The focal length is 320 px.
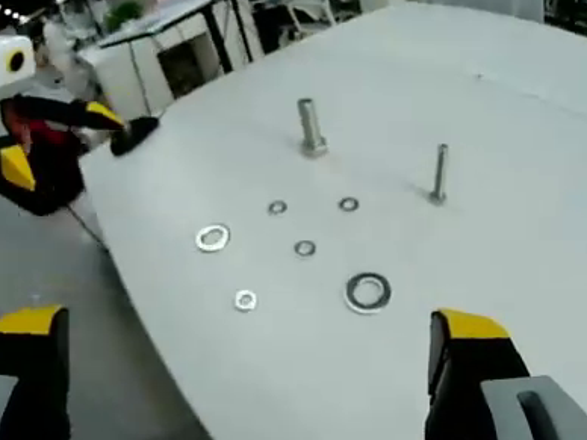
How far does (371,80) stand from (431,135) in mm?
185

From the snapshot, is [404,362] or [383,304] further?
[383,304]

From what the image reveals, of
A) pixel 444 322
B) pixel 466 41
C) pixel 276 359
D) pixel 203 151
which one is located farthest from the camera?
pixel 466 41

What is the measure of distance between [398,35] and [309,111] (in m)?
0.474

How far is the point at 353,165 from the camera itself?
13.37 inches

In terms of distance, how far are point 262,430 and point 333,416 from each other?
0.147ft

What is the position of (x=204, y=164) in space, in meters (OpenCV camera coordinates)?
(-0.116, -0.073, 0.406)

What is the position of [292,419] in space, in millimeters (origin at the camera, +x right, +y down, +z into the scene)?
(5, 128, 178)

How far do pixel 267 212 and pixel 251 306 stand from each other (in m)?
0.105

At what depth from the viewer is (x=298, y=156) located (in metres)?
0.374

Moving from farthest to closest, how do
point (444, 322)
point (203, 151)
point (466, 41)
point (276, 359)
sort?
1. point (466, 41)
2. point (203, 151)
3. point (276, 359)
4. point (444, 322)

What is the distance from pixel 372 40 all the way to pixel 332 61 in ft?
0.488

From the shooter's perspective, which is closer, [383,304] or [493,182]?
[383,304]

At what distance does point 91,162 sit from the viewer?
1.639ft

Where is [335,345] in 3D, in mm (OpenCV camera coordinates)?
(31, 87, 210)

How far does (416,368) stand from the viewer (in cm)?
18.5

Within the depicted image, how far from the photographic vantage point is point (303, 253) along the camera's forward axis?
27.3 cm

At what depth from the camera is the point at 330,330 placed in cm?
21.9

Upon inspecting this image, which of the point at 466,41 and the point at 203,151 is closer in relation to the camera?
the point at 203,151

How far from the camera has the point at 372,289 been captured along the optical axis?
235 mm

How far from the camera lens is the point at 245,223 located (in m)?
0.313

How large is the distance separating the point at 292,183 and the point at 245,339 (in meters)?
0.175

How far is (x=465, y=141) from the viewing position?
1.073 ft
